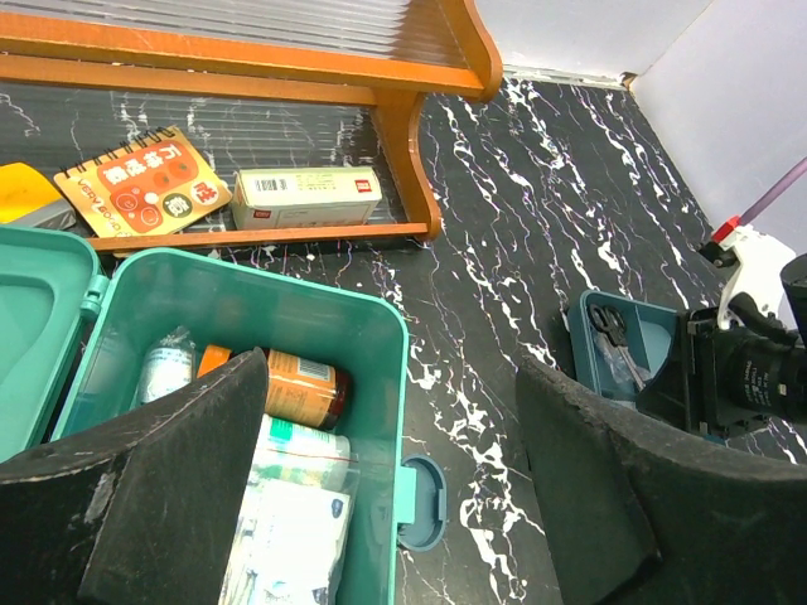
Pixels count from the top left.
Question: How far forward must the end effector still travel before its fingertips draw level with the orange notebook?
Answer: 23.9 centimetres in the pointing direction.

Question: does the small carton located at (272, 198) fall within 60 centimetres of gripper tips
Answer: yes

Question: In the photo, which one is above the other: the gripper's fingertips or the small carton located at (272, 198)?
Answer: In the photo, the small carton located at (272, 198) is above the gripper's fingertips.

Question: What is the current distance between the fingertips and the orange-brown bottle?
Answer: Estimated at 18.8 centimetres.

